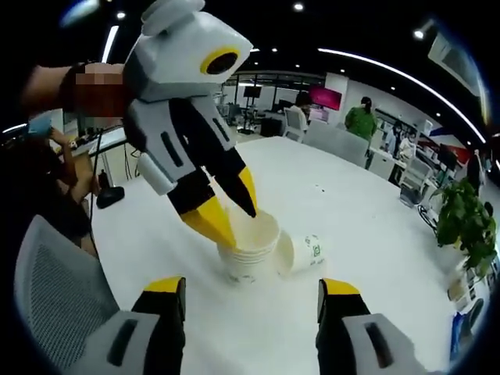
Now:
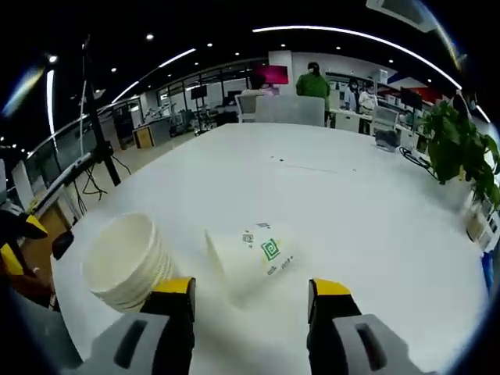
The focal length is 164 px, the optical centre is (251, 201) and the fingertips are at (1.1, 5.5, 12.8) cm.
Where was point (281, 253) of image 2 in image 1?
[320, 255]
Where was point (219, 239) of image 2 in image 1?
[292, 236]
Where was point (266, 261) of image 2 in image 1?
[312, 256]
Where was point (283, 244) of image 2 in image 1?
[323, 250]
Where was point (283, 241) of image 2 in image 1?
[323, 248]
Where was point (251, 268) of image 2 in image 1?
[304, 258]
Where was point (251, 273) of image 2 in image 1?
[303, 261]
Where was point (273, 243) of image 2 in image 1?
[318, 247]
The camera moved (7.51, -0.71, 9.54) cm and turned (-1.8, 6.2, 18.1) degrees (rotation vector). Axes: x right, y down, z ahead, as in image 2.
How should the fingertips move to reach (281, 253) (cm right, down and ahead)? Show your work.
Same point in image 1: (320, 255)
Lens distortion: too large to triangulate
Estimated depth ≈ 15.0 cm
Right of the camera ≈ 3.0 cm
Down from the camera ≈ 5.1 cm
Offset = (right, down, depth) - fingertips = (3.0, 5.1, 15.0) - (1.1, 5.5, 12.8) = (1.9, -0.4, 2.2) cm
Between the fingers? no
